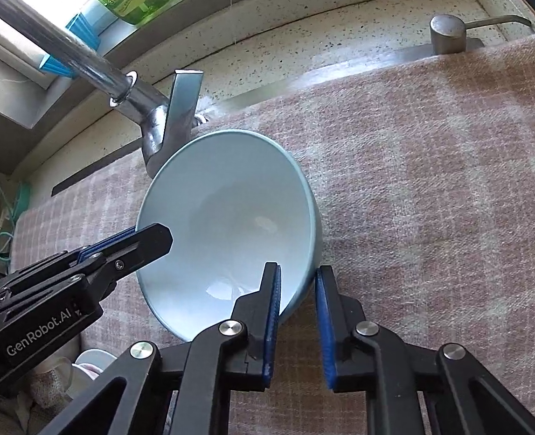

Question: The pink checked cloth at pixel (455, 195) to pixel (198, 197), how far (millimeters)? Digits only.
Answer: 154

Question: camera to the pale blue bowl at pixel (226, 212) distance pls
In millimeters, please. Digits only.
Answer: 169

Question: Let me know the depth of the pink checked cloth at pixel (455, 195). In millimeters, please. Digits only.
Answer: 143

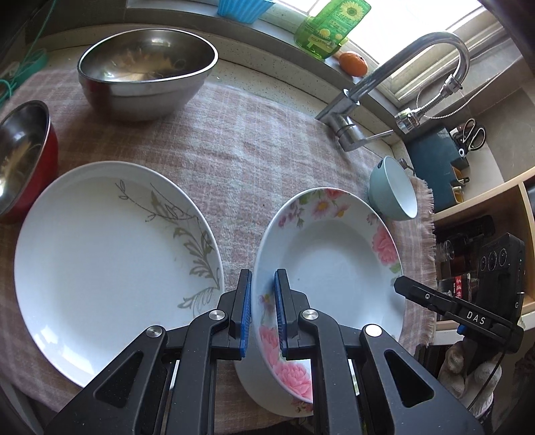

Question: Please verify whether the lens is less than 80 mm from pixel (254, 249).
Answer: No

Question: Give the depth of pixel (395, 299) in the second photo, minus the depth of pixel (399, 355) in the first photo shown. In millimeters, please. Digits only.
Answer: 105

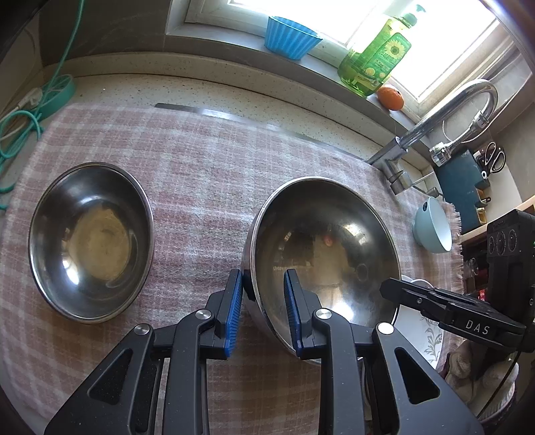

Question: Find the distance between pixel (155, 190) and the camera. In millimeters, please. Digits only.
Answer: 180

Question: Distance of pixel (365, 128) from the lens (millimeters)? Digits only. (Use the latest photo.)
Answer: 416

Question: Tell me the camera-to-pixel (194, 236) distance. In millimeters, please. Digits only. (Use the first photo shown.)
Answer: 174

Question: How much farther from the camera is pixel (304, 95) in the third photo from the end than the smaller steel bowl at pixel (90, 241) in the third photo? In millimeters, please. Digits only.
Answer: 79

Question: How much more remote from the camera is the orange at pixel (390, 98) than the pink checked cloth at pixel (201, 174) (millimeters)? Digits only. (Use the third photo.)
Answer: 152

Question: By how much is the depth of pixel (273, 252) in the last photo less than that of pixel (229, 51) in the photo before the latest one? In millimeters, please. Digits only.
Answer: 136

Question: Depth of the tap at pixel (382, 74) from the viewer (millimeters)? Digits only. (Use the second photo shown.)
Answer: 203

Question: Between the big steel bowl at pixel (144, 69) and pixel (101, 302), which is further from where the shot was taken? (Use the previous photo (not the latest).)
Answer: big steel bowl at pixel (144, 69)

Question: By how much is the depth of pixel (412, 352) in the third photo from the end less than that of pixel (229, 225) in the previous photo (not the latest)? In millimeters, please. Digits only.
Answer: 117

